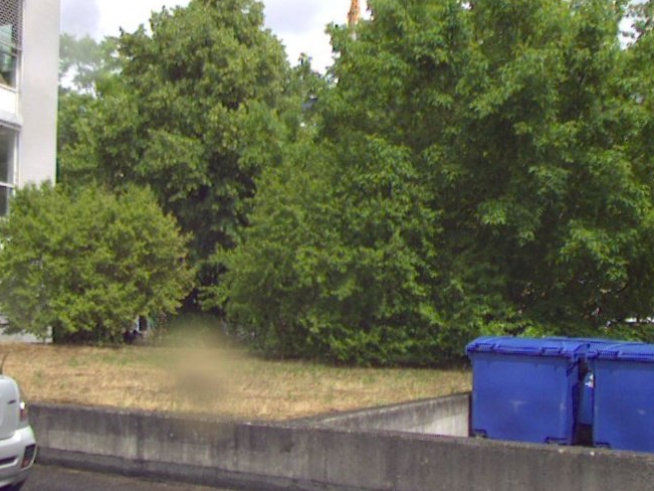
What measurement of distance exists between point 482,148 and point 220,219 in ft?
50.0

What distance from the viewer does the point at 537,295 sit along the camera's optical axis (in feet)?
63.9

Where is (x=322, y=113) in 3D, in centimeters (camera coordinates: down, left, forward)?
(-239, 11, 1927)

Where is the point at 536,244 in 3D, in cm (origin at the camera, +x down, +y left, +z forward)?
(2, -345, 1723)

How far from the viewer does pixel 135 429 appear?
26.4 feet

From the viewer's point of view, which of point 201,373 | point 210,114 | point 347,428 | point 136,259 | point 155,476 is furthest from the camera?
point 210,114

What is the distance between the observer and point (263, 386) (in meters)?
11.5

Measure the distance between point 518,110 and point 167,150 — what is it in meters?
18.5

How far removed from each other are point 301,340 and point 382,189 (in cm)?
281

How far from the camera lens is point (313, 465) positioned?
7.36 metres

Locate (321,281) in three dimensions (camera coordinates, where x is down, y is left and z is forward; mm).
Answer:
(568, 108, 16370)

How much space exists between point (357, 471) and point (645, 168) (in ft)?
37.1

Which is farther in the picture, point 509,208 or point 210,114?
point 210,114

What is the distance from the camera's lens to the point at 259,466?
24.8 feet

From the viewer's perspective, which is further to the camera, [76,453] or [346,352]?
[346,352]

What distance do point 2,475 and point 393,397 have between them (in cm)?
491

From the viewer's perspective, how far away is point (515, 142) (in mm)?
15864

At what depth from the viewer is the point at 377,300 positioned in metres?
16.1

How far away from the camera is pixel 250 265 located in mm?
16566

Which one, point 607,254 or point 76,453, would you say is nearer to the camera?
point 76,453

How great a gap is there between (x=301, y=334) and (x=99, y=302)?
161 inches

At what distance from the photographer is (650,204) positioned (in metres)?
17.6

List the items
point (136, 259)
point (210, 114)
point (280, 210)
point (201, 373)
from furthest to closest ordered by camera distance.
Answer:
point (210, 114) > point (136, 259) > point (280, 210) > point (201, 373)
